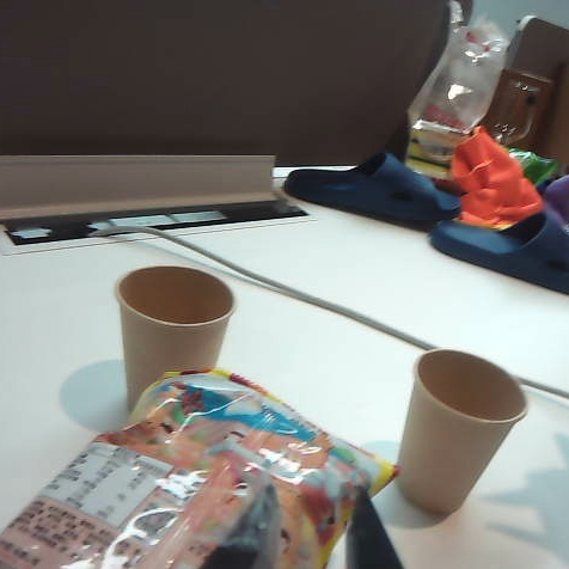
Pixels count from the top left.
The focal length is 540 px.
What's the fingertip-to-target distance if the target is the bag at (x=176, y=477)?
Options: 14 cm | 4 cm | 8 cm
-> 14 cm
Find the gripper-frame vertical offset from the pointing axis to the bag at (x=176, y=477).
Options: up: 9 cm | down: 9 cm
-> down: 9 cm
